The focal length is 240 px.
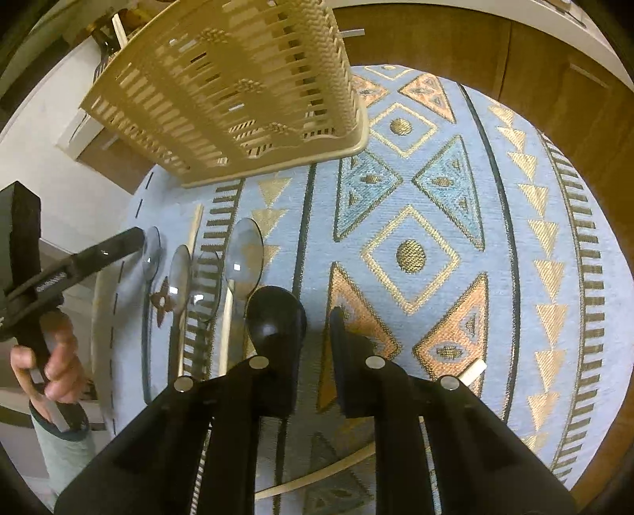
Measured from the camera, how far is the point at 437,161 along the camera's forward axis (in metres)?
0.14

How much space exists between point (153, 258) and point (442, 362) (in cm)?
24.8

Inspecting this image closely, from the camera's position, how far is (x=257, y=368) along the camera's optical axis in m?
0.08

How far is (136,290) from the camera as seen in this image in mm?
201

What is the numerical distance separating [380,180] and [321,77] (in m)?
0.07

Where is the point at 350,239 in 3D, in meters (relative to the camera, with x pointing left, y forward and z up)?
(-0.021, 0.144, 0.011)

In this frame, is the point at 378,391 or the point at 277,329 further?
the point at 277,329

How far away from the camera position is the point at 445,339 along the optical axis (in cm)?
11.1

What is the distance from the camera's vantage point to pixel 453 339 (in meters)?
0.11

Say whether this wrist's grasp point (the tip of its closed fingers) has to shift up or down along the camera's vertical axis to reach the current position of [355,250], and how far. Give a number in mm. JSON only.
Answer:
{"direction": "up", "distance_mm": 41}

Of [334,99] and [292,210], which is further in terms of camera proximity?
[292,210]

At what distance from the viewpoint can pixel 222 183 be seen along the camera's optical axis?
198mm

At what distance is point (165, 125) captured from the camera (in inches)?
5.06

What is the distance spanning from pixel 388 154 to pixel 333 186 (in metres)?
0.05

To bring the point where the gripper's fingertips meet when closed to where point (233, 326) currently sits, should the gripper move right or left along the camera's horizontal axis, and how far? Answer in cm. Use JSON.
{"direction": "left", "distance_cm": 5.5}

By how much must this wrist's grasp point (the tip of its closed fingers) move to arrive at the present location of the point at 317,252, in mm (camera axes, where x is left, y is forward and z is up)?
(0, 19, 40)

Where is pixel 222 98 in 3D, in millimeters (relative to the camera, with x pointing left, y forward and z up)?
(54, 112, 93)

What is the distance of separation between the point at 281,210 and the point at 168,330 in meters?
0.14

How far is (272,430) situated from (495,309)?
0.15 metres

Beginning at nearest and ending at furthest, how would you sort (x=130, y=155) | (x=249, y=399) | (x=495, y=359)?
1. (x=249, y=399)
2. (x=495, y=359)
3. (x=130, y=155)

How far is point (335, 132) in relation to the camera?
145 millimetres

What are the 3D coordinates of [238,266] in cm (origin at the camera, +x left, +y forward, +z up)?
(5.4, 16.5, -0.6)

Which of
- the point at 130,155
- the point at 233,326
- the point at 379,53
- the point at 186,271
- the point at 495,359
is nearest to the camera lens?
the point at 495,359

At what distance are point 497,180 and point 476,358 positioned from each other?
11.2 centimetres

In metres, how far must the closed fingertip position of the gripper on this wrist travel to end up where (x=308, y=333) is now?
0.01

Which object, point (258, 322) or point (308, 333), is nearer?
point (258, 322)

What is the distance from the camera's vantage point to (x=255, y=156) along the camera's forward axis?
0.17 m
